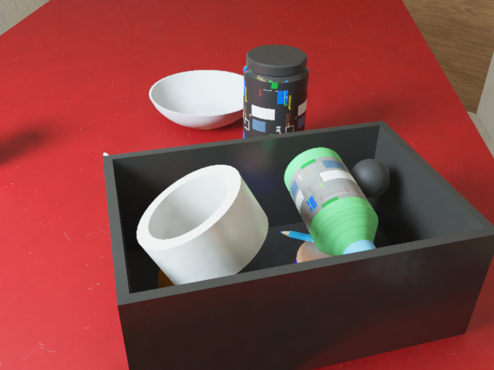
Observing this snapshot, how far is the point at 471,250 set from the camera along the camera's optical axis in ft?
1.398

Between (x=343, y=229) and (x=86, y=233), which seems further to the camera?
(x=86, y=233)

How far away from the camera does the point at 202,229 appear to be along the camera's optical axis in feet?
1.288

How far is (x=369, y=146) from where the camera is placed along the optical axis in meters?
0.587

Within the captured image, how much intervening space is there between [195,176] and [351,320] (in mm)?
178

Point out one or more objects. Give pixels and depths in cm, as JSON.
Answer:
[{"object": "ball", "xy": [371, 177], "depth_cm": 52.3}, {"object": "bowl", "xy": [200, 98], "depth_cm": 88.4}]

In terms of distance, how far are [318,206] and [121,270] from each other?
0.189 metres

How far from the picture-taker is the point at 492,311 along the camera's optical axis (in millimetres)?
514

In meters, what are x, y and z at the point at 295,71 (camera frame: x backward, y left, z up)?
(-0.644, -0.058, 0.138)

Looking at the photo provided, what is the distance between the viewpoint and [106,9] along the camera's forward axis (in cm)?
132.6

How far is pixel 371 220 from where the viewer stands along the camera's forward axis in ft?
1.561

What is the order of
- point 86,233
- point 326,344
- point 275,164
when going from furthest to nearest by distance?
point 86,233, point 275,164, point 326,344

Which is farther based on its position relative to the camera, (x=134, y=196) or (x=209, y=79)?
(x=209, y=79)

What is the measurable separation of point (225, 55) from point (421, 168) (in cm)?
65.4

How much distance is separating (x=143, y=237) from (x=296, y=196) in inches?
6.40

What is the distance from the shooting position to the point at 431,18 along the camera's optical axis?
8.563 feet

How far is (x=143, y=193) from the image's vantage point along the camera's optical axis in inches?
21.31

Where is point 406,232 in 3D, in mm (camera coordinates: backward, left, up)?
(-552, -165, -49)
